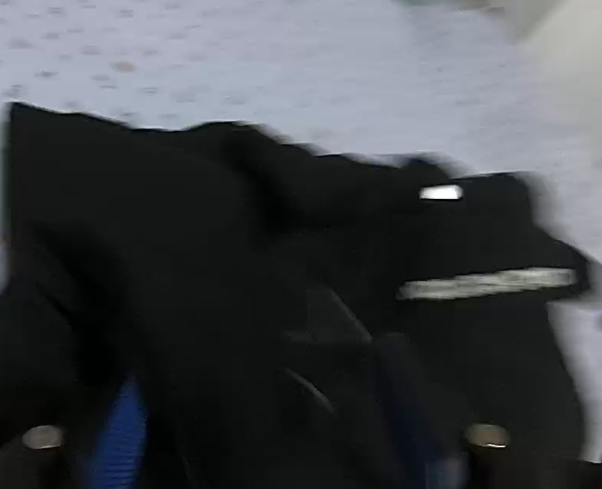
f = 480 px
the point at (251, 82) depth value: 467 mm
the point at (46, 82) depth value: 288 mm
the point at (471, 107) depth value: 805 mm
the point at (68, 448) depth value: 70 mm
